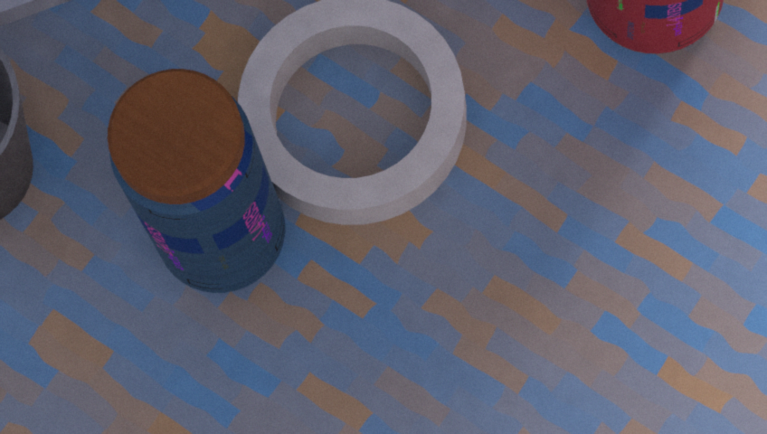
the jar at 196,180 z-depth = 40.0 inches.
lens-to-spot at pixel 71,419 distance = 45.0 inches.
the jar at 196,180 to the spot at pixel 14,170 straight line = 5.7 inches.
